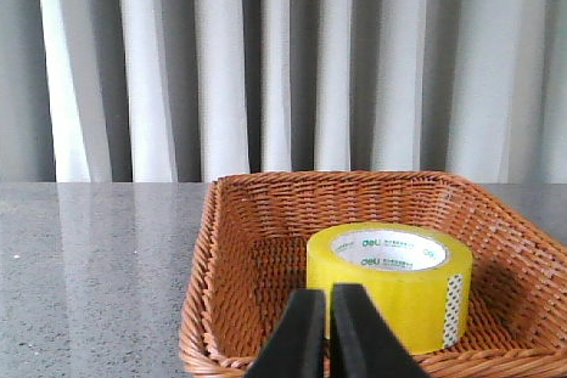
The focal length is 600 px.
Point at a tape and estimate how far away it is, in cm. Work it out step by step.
Position in the image: (394, 275)
Opposite edges: (306, 279), (467, 294)
Size in pixels = √((467 − 306)² + (294 − 279)²) = 162 px
Real size ≈ 10.0 cm
Depth = focal length × real size / size in pixels = 600 × 10.0 / 162 = 37.0 cm
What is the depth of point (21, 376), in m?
0.338
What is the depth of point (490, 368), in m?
0.250
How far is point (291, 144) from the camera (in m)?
0.736
